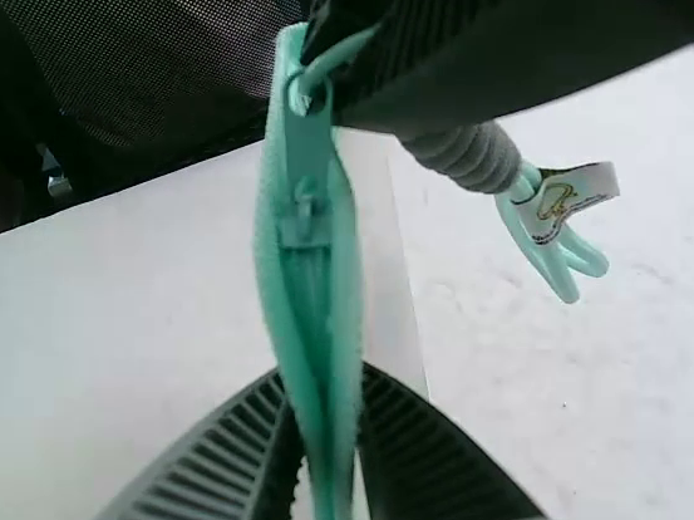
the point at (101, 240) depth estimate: 0.437 m
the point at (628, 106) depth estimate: 0.408 m
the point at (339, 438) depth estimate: 0.116 m
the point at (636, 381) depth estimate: 0.273 m
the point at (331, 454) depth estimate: 0.117 m
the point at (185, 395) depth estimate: 0.325 m
